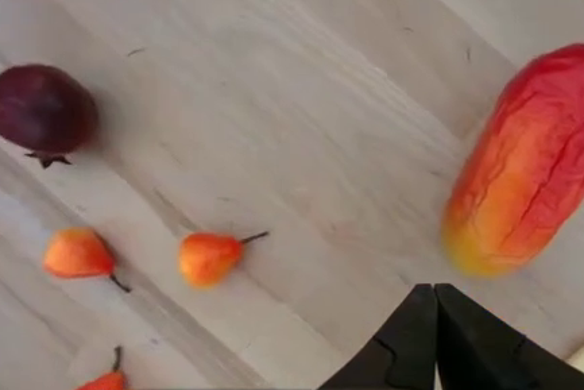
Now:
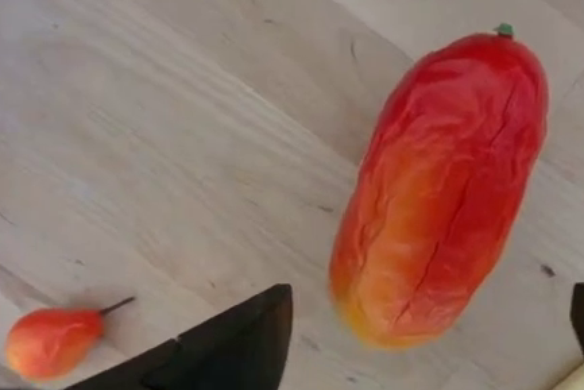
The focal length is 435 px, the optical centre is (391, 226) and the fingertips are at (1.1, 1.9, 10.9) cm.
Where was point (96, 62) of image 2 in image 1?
[272, 48]
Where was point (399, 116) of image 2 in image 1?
[520, 95]
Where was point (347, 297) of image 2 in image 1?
[464, 225]
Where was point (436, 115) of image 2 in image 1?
[549, 94]
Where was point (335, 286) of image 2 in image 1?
[451, 220]
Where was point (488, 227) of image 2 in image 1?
[577, 177]
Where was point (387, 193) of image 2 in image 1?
[508, 147]
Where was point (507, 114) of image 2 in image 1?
out of view
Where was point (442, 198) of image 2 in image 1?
[547, 153]
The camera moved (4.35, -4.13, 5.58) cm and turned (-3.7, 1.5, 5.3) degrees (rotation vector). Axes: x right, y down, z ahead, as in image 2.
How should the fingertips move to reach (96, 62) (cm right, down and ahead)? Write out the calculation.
Same point in image 1: (272, 48)
Lens distortion: small
Corrected for the turn = (272, 48) rotated by (3.7, -1.5, -5.3) degrees = (238, 26)
Shift in x = 238 - 96 = 142 px
Pixels from centre = 238 - 391 = -153 px
Depth = (focal length * move right - pixels from centre * move ahead) / shift = (435 * 4.35 - (-153) * 5.58) / 142 = (1892.25 - (-853.74)) / 142 = 2745.99 / 142 = 19.3 cm
Right of the camera ~ -13.3 cm
Down from the camera ~ -7.4 cm
From the fingertips = (right, down, depth) - fingertips = (-13.3, -7.4, 19.3) - (1.1, 1.9, 10.9) = (-14.4, -9.3, 8.4) cm
Between the fingers? no
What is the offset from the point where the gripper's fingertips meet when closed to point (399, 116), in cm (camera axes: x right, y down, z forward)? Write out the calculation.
Same point in image 1: (520, 95)
Lens distortion: small
Corrected for the turn = (520, 95) rotated by (3.7, -1.5, -5.3) degrees = (496, 54)
Shift in x = 496 - 399 = 97 px
Pixels from centre = 496 - 391 = 105 px
Depth = (focal length * move right - pixels from centre * move ahead) / shift = (435 * 4.35 - 105 * 5.58) / 97 = (1892.25 - 585.9) / 97 = 1306.35 / 97 = 13.5 cm
Right of the camera = (x - centre x) * depth / focal length = (399 - 391) * 13.5 / 435 = 0.2 cm
Down from the camera = (y - centre y) * depth / focal length = (116 - 226) * 13.5 / 435 = -3.4 cm
From the fingertips = (right, down, depth) - fingertips = (0.2, -3.4, 13.5) - (1.1, 1.9, 10.9) = (-0.9, -5.3, 2.6) cm
Between the fingers? no
